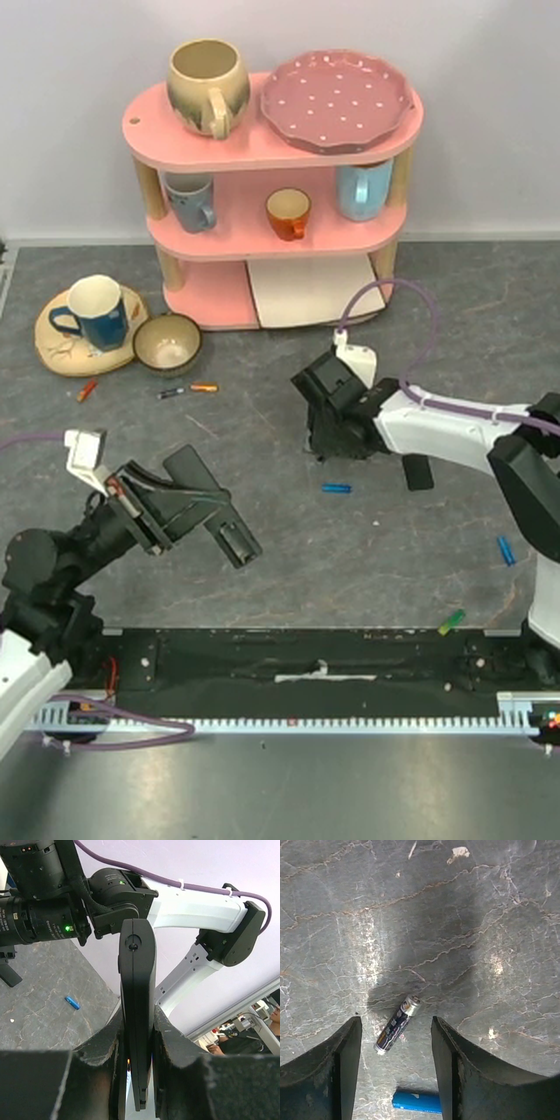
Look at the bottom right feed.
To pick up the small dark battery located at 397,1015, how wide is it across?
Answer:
1.0 centimetres
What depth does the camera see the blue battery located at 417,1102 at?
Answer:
17.2 centimetres
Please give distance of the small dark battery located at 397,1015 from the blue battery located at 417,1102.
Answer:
6.2 centimetres
